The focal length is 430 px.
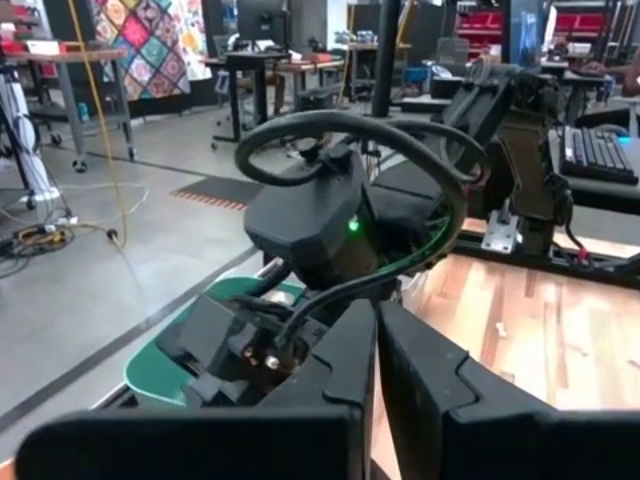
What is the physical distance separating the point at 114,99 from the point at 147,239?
248.0cm

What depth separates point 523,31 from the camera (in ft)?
3.013

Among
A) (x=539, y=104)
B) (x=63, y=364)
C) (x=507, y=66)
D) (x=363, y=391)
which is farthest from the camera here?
(x=63, y=364)

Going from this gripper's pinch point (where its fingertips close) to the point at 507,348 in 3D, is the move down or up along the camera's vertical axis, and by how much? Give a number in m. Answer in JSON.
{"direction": "down", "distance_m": 0.117}

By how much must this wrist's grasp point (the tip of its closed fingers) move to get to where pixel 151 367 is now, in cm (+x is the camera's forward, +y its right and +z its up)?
(31.9, -18.0, -10.5)

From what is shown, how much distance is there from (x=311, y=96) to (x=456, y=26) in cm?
210.2

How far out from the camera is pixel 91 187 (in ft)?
11.838

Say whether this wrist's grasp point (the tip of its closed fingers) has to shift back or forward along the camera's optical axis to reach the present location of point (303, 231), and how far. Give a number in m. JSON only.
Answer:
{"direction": "forward", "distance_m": 0.115}

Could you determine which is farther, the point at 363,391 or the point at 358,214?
the point at 358,214

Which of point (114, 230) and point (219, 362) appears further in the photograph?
point (114, 230)

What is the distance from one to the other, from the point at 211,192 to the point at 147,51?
2852mm

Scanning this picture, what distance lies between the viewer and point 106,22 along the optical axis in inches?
192.66

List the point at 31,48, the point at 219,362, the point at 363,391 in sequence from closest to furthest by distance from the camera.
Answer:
1. the point at 363,391
2. the point at 219,362
3. the point at 31,48

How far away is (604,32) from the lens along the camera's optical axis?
4.237 m

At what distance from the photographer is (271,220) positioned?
0.237 meters

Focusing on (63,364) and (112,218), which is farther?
(112,218)

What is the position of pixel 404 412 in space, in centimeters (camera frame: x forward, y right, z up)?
(7.9, 1.6, -3.2)

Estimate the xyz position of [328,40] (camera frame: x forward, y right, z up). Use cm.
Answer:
(514.2, 10.7, 237.1)

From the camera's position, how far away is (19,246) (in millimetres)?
2606

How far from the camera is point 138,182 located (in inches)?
148.27

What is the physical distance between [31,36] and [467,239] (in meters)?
4.477

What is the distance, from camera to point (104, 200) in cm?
337.3

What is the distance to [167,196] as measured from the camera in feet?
11.310

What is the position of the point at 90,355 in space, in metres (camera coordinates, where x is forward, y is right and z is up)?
(1.798, -0.944, -0.474)

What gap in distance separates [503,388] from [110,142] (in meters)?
5.339

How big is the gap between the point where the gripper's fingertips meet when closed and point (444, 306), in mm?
542

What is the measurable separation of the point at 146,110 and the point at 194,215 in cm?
312.8
